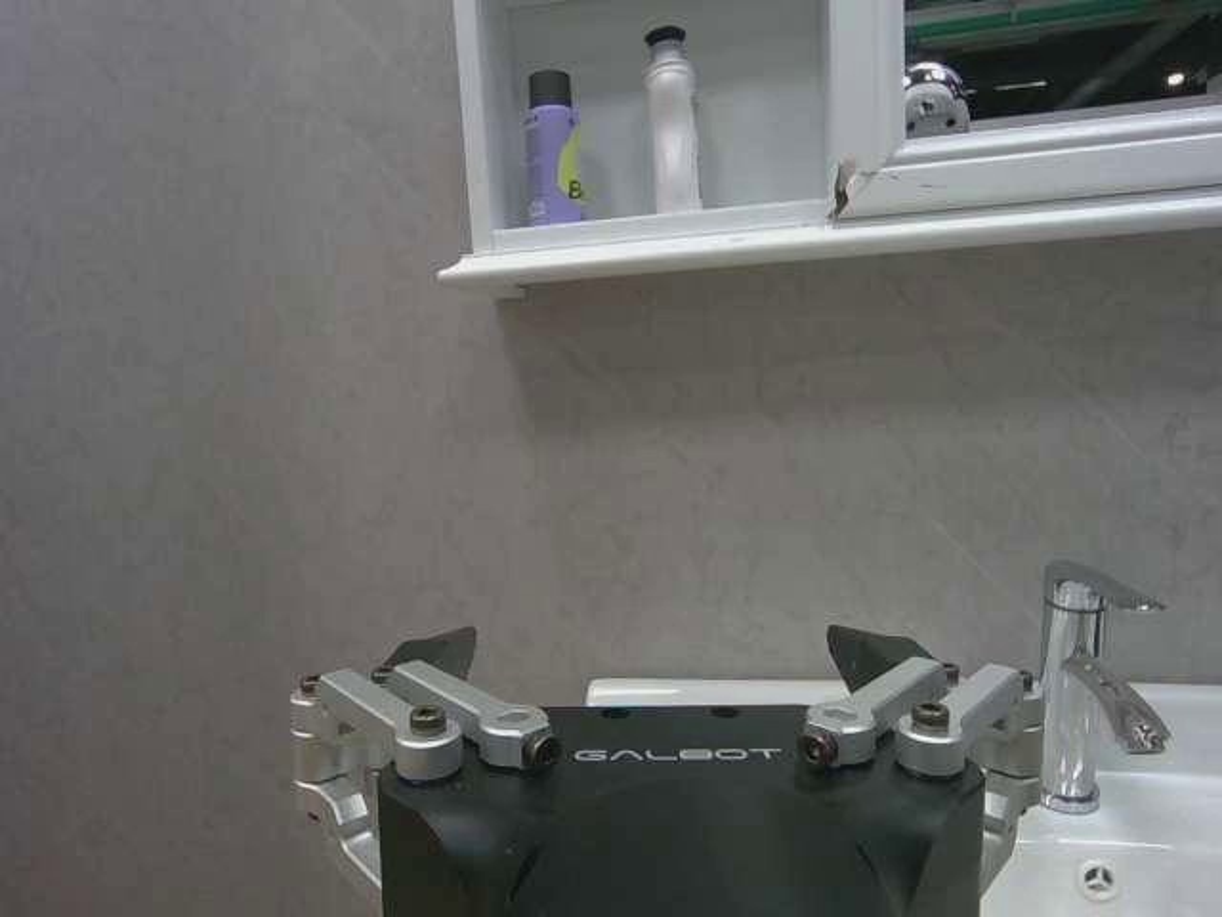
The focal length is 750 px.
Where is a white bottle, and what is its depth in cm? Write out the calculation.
Pixel: (669, 119)
Edges: (648, 121), (695, 119)
Apparent size = √((695 - 648)² + (121 - 119)²) = 47 px
Physical size ≈ 3.8 cm
Distance from the camera = focal length · physical size / apparent size = 750 · 3.8 / 47 = 60.6 cm
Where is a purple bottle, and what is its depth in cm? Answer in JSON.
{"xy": [550, 151], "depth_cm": 59.0}
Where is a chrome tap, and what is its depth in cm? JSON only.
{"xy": [1079, 709], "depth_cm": 55.9}
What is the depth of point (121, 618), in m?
0.819
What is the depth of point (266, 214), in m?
0.727
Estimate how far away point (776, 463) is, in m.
0.661
